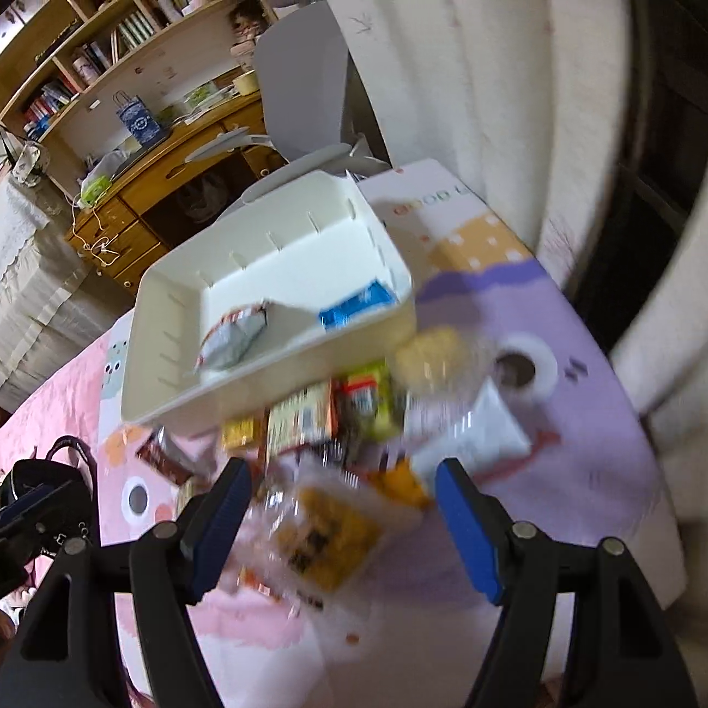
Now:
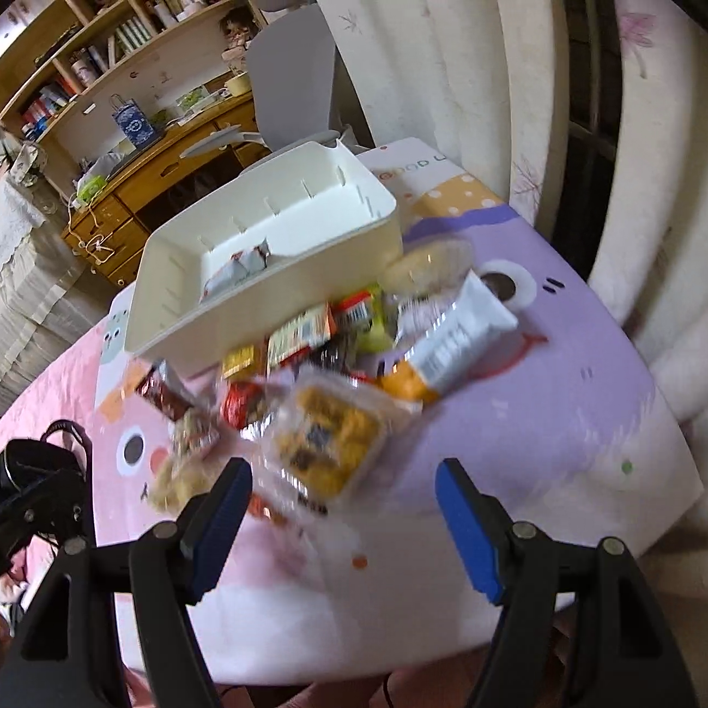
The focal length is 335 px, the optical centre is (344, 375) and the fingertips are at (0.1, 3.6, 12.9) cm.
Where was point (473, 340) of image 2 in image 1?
[481, 461]
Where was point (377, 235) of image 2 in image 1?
[388, 322]
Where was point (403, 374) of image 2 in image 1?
[405, 481]
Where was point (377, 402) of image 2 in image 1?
[378, 508]
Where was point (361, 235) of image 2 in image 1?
[369, 326]
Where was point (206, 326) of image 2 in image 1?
[204, 402]
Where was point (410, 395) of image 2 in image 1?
[412, 501]
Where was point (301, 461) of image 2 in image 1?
[300, 561]
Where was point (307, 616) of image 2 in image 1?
[303, 682]
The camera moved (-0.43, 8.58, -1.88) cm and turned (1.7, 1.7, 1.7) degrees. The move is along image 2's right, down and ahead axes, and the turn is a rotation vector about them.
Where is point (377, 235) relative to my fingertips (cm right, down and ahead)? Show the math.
Same point in image 1: (388, 322)
Lens distortion: too large to triangulate
Estimated depth ≈ 27.1 cm
Right of the camera ≈ 2.9 cm
Down from the camera ≈ -12.1 cm
Offset = (right, down, depth) − fingertips = (2.9, -12.1, 27.1) − (0.1, 3.6, 12.9) = (2.8, -15.7, 14.2) cm
Between the fingers? no
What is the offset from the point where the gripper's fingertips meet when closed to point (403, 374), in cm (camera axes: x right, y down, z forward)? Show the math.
Same point in image 1: (405, 481)
Lens distortion: small
Without the rotation = (405, 481) rotated by (-1.7, -1.7, -1.7) degrees = (399, 490)
Shift in y = 490 − 374 = 116 px
Pixels from centre = 490 − 375 = 115 px
Depth = (focal length × move down − pixels from centre × move ahead) / shift = (335 × 8.58 − 115 × (-1.88)) / 116 = (2874.3 − (-216.2)) / 116 = 3090.5 / 116 = 26.6 cm
Right of the camera = (x − centre x) × depth / focal length = (403 − 344) × 26.6 / 335 = 4.7 cm
Down from the camera = (y − centre y) × depth / focal length = (374 − 375) × 26.6 / 335 = -0.1 cm
Offset = (right, down, depth) − fingertips = (4.7, -0.1, 26.6) − (0.1, 3.6, 12.9) = (4.6, -3.7, 13.7) cm
Between the fingers? no
